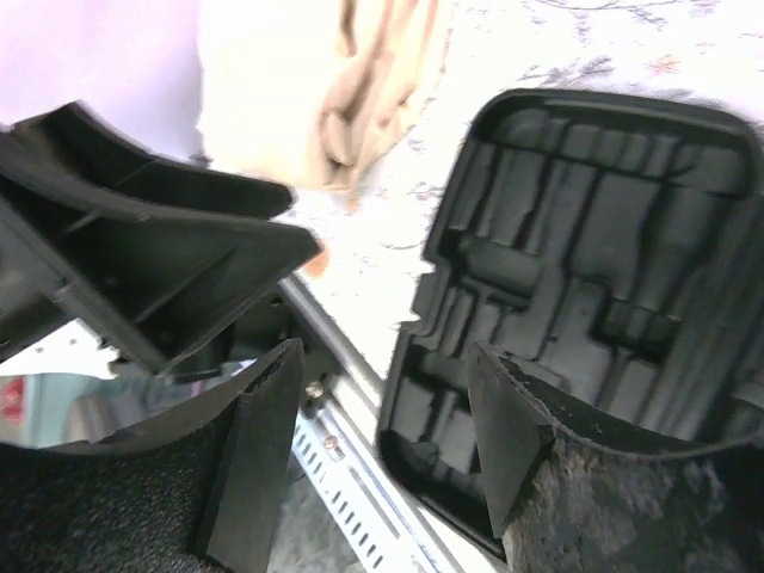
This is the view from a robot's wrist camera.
Input: quick check: the case seen at x=595, y=245 left or right of the tool tip
Output: Right
Input: How far in front of the tool tip does the case seen at x=595, y=245 sit along the gripper's pointing direction, ignoring sideways offset?
Output: 9.5 centimetres
